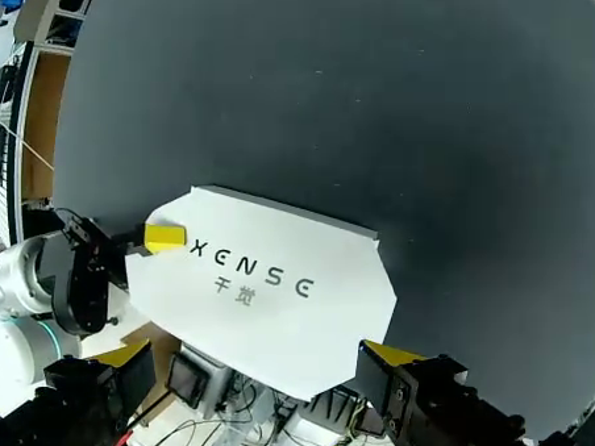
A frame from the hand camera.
### nearer the camera? the spot at <342, 24> or the spot at <219, 38>
the spot at <342, 24>

### Where along the depth axis is the spot at <338, 141>, counting from the camera?
about 270 mm

### Distance of the spot at <281, 238> from the lens?
about 238 mm

### If you measured straight from the spot at <219, 38> to the spot at <231, 399> with a ruler, what would you get?
about 1362 mm

